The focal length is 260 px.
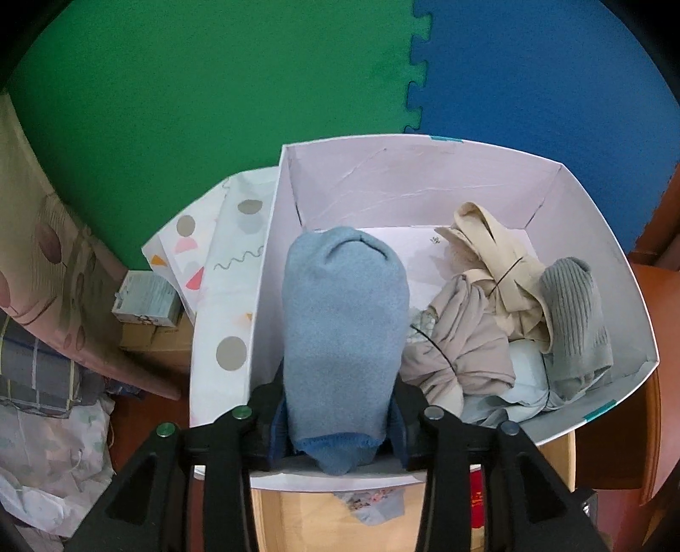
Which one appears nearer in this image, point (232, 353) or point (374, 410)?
point (374, 410)

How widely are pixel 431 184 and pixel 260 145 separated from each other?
27.4 centimetres

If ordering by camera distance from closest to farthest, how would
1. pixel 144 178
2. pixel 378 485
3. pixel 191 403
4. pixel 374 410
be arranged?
pixel 374 410, pixel 378 485, pixel 191 403, pixel 144 178

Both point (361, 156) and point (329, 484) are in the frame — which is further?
point (361, 156)

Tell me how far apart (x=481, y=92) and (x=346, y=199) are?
0.299 metres

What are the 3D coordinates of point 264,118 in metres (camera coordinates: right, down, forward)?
(-0.105, -0.257, 0.316)

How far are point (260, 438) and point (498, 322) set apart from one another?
0.193 metres

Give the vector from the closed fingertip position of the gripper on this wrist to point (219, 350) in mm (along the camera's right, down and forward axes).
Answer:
(-111, 21, 99)

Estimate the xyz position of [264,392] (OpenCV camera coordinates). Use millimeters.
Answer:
(-26, 37, 90)

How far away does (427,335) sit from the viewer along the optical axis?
0.139 meters

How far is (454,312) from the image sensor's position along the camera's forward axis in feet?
0.473

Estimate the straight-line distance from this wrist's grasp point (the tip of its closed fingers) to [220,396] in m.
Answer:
0.144

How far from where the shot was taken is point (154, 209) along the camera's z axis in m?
0.418

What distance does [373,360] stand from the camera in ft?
0.279

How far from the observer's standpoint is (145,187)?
370 millimetres

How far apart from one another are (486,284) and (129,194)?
23.35 inches

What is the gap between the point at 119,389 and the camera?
0.578 meters

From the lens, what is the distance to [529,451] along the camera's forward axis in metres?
0.050

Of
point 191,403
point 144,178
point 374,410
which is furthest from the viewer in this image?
point 144,178

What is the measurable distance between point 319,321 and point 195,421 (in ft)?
0.660

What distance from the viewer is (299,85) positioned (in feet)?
0.910

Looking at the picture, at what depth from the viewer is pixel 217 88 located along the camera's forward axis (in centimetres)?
26.0

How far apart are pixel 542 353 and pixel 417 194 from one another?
0.636 ft

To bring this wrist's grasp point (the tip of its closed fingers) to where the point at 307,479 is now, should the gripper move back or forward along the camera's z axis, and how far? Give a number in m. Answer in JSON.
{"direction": "forward", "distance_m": 0.041}

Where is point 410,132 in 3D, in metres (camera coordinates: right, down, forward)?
(0.118, -0.250, 0.343)

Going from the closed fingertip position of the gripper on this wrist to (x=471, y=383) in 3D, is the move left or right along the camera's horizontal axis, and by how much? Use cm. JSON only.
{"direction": "right", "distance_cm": 7.8}

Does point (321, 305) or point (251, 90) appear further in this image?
point (251, 90)
